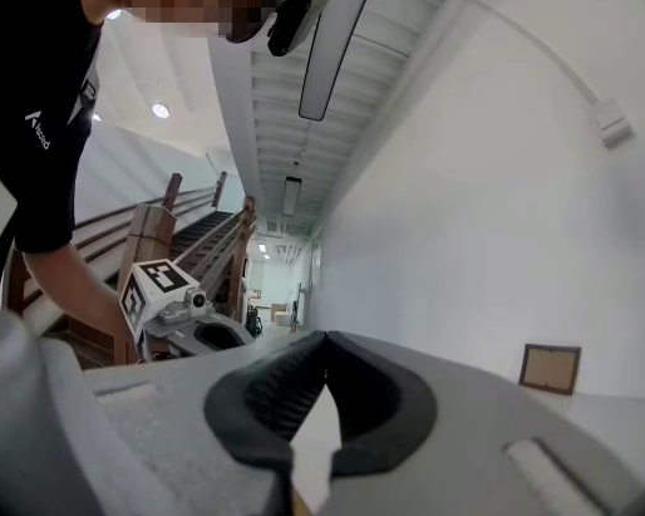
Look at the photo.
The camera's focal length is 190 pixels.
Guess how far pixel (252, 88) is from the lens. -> 125cm
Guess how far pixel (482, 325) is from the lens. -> 51cm
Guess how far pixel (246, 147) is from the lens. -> 181cm
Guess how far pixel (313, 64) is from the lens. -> 79cm
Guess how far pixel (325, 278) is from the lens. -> 277cm
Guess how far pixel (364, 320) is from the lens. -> 142cm
